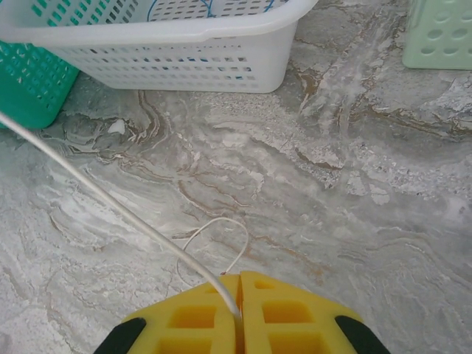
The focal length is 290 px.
In this image, the teal basket seen at [37, 80] sits on the gripper's left.
Depth aside, aligning with the green basket seen at [439, 23] needs a move of five inches to the right and three inches up.
The displacement from the fingertips to the white basket seen at [234, 51] in the end-effector frame is zero inches to the left, three inches up and six inches forward.
